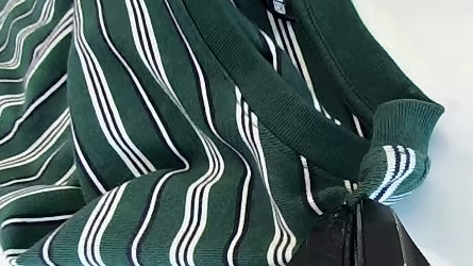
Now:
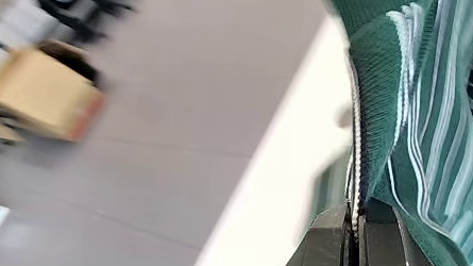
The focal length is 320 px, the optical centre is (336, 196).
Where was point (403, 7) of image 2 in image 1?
moved
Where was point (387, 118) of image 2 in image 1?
moved
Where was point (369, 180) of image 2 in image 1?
moved
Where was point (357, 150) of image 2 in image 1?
moved
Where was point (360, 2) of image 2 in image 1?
moved
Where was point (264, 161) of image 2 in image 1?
out of view
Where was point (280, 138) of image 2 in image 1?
out of view
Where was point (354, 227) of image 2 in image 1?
on the gripper
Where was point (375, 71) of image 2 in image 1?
moved
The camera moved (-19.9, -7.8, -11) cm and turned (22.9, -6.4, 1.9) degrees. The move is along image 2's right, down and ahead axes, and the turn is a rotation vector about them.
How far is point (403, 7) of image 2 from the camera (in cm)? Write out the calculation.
Match in image 1: it moved, so can't triangulate
Depth by eye ≈ 9.2 cm
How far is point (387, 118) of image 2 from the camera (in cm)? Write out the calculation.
Match in image 1: it moved, so can't triangulate
Depth by eye ≈ 8.6 cm
